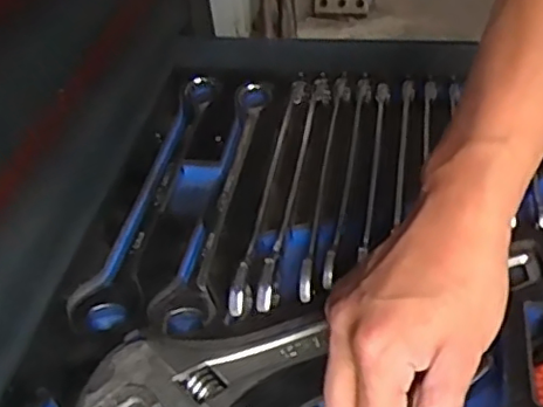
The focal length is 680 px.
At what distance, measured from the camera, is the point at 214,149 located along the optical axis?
547mm

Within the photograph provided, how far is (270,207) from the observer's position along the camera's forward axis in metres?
0.495

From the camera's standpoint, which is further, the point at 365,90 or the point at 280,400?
the point at 365,90

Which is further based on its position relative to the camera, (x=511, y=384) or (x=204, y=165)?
(x=204, y=165)

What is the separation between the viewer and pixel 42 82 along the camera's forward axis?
39.8 centimetres

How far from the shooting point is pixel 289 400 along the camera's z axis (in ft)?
1.232

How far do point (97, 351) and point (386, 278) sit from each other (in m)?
0.192

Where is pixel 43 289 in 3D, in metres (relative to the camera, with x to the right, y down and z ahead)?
(-0.138, 0.052, 0.416)

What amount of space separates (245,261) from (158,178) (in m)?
0.133

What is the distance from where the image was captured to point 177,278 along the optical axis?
45.6 cm

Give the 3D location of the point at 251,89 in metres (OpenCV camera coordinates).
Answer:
(-0.018, -0.102, 0.607)

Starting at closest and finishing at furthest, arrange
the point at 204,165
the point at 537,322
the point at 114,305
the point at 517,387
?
1. the point at 517,387
2. the point at 537,322
3. the point at 114,305
4. the point at 204,165

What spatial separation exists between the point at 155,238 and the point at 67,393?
0.137 meters

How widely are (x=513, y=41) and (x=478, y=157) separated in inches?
2.32

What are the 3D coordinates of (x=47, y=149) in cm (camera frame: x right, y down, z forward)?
(-13.3, -3.2, 40.8)

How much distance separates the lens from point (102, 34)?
47.3 cm

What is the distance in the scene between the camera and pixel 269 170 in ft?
1.725

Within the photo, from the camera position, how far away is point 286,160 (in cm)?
53.3

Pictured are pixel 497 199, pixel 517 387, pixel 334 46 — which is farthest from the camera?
pixel 334 46

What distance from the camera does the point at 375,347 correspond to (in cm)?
29.6

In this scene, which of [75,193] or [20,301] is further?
[75,193]

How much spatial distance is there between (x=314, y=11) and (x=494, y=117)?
184.8 cm

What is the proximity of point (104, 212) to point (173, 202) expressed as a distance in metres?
0.058
